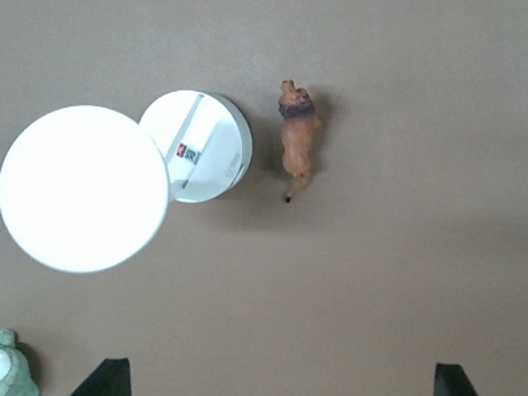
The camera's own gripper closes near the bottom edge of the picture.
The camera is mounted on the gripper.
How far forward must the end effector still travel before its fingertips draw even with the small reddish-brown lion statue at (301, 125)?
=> approximately 33.4 cm
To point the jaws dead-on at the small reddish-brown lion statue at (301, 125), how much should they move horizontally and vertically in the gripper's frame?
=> left: 0.4 cm, up: 10.2 cm
